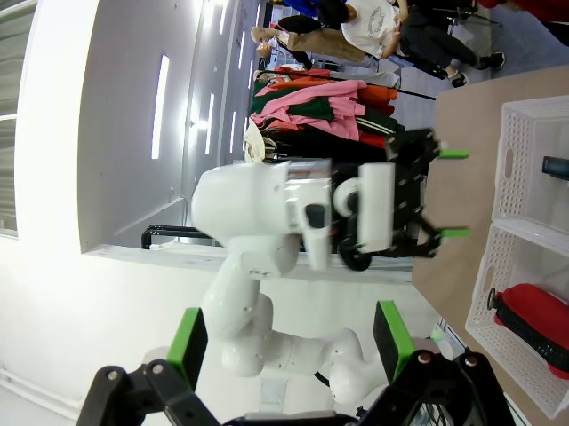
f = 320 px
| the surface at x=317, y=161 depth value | 36.6 cm |
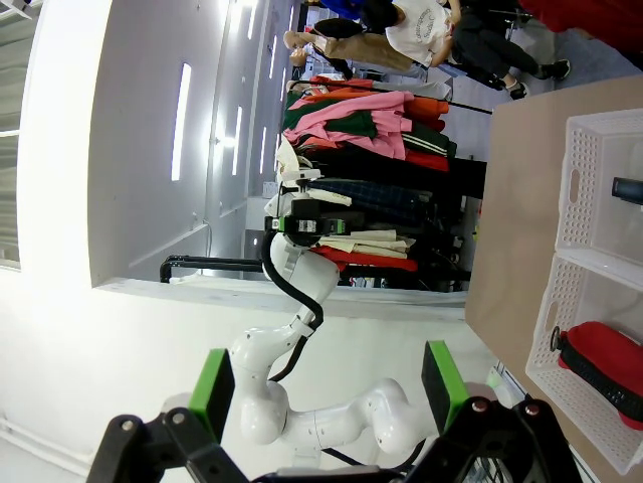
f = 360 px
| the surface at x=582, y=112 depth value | 49.5 cm |
